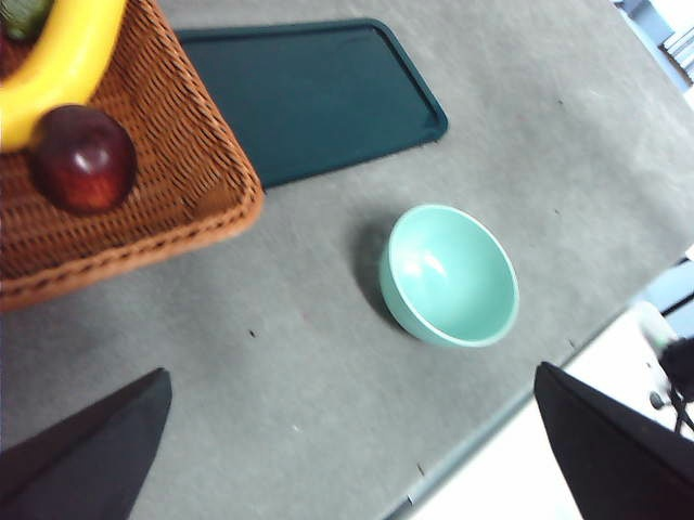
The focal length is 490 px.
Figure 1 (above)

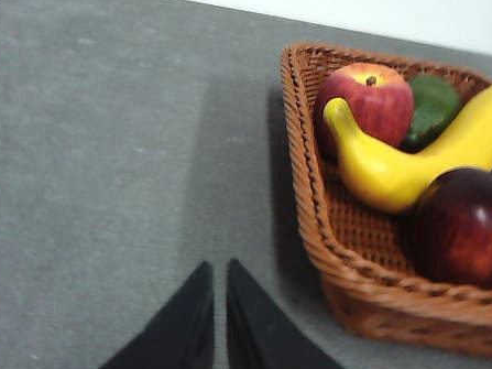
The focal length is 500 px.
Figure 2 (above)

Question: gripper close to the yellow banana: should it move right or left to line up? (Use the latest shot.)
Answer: right

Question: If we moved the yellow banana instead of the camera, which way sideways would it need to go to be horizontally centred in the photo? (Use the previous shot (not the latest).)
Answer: right

